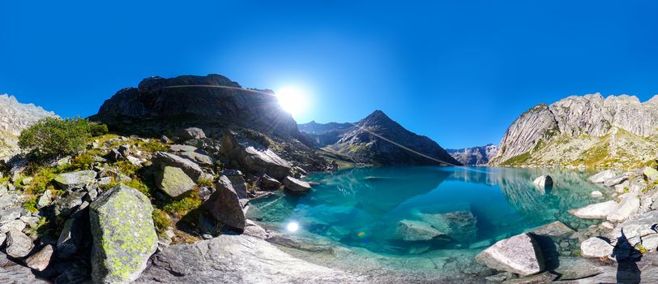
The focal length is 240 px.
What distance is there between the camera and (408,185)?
60656 mm

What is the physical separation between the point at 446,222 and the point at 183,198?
22.8 meters

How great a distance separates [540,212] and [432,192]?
20508 mm

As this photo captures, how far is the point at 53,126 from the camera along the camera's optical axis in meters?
19.0

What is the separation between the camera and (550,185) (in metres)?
49.9

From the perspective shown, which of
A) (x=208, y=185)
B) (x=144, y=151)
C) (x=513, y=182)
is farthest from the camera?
(x=513, y=182)

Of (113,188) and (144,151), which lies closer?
(113,188)

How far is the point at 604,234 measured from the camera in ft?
52.2

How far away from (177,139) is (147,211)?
35572mm

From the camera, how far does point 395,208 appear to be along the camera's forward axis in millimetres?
31828

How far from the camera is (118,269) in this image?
8.76m

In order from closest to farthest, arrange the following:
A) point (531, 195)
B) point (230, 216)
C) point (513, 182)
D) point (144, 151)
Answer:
point (230, 216), point (144, 151), point (531, 195), point (513, 182)

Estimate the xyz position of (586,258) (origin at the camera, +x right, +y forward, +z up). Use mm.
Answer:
(13711, 12930, -6197)

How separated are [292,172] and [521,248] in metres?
39.2

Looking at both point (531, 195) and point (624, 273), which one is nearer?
point (624, 273)

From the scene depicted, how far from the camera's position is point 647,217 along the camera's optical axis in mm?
14836

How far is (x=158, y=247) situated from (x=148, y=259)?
705mm

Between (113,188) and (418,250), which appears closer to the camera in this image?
(113,188)

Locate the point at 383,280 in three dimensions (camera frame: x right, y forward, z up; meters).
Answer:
(2.65, 11.74, -6.69)

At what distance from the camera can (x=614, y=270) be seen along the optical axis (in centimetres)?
1082

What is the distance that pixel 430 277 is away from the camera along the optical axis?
12.2m

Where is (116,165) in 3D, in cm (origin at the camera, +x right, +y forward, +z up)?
(-1578, 1800, -177)

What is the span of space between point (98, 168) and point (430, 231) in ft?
81.5
